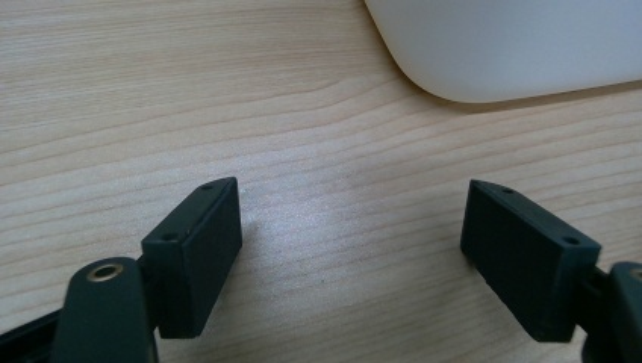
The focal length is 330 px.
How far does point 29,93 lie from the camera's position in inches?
5.24

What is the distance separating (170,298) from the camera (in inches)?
2.55

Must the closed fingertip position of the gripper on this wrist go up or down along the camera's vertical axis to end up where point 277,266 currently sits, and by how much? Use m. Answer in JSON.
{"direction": "down", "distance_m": 0.019}

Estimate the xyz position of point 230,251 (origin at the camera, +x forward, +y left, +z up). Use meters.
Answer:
(0.085, 0.023, -0.018)

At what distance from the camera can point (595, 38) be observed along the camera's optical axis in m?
0.102

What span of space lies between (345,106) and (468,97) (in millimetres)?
46

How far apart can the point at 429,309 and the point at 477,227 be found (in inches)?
1.13

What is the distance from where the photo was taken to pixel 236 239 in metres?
0.092

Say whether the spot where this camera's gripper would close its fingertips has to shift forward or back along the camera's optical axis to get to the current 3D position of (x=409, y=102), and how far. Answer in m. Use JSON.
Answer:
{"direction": "forward", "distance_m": 0.020}

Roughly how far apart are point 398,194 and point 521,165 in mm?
48

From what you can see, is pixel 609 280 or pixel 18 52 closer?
pixel 609 280

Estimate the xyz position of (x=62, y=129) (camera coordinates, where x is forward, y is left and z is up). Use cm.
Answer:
(12.5, 9.9, 2.0)

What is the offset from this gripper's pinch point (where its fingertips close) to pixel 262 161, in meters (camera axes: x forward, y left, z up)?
(0.005, 0.031, 0.015)

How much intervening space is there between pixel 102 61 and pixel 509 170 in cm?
17.3

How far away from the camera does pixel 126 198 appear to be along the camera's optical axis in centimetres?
11.1

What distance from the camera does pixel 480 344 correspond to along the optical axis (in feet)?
0.298

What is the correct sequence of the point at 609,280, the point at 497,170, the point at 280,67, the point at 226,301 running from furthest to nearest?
the point at 280,67
the point at 497,170
the point at 226,301
the point at 609,280

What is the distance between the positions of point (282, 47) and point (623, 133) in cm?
14.3

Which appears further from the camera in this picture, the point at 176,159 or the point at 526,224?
the point at 176,159

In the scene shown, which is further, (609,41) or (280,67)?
(280,67)

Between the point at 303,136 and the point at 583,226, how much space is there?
0.329 ft

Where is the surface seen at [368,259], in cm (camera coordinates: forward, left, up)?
(10.2, -1.5, -2.4)

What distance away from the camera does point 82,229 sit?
0.105 metres

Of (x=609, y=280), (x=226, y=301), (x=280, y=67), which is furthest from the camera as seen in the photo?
(x=280, y=67)

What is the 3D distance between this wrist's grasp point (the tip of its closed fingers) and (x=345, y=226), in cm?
1.0

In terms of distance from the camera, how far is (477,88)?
116mm

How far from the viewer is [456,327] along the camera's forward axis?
93 mm
